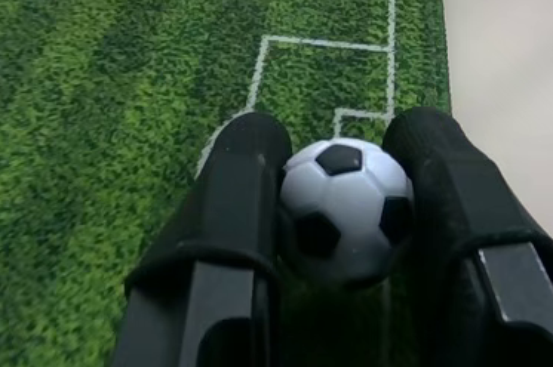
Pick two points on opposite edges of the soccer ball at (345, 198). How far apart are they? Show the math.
Actual size ~ 2.1 cm
Opposite edges: (343, 287), (348, 139)
Size in the image = sqrt((348 - 343)**2 + (287 - 139)**2) = 148 px
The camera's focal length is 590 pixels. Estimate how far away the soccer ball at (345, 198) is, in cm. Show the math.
Depth = focal length * actual size / size in the image = 590 * 2.1 / 148 = 8.4 cm
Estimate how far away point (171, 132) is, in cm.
11.5
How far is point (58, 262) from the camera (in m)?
0.10
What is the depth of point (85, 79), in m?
0.12
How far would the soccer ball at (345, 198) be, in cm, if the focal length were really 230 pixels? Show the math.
Depth = focal length * actual size / size in the image = 230 * 2.1 / 148 = 3.3 cm
